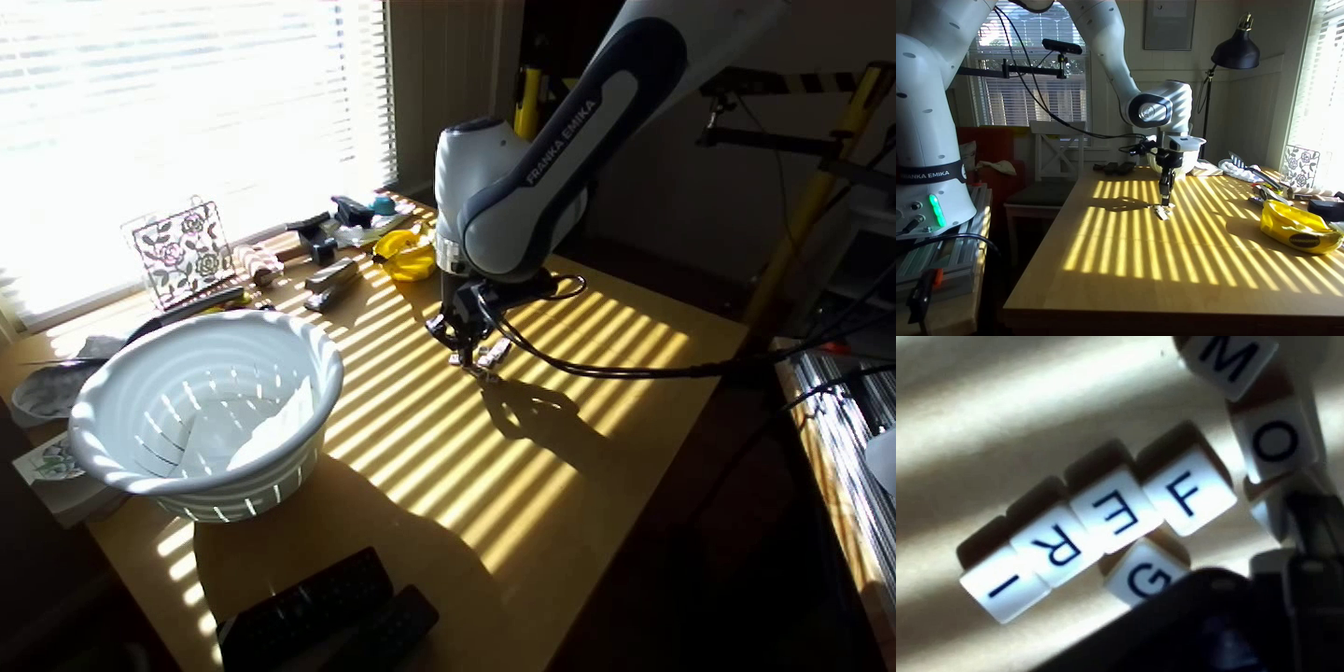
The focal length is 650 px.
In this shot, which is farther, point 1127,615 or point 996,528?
point 996,528

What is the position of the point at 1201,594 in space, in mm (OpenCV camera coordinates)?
(15, 16, 117)

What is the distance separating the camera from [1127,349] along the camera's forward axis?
15.8cm

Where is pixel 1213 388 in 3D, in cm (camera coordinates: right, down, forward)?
(2.3, -2.9, 15.9)

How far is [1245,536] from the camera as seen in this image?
17.4cm

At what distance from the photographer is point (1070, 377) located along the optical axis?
0.533 feet

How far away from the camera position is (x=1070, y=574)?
178 mm

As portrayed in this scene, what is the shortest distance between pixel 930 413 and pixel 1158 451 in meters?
0.058

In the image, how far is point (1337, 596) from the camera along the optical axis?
0.113 m

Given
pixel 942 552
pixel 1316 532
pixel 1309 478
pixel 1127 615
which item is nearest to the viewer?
pixel 1127 615

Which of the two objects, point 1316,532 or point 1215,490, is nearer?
point 1316,532

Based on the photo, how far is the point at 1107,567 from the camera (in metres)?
0.181

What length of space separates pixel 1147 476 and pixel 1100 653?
0.233ft

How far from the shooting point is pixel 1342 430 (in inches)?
6.30

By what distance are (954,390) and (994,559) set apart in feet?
0.149

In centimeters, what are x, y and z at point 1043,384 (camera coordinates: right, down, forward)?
(-1.9, -3.0, 16.4)

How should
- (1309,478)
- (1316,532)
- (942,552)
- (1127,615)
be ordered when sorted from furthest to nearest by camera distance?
(942,552) → (1309,478) → (1316,532) → (1127,615)

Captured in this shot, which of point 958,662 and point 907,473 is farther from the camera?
point 958,662

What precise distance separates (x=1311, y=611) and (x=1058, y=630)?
0.102 metres

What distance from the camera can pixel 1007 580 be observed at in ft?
0.592

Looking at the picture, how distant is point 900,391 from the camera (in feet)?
0.553

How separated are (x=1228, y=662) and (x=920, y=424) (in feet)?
0.327
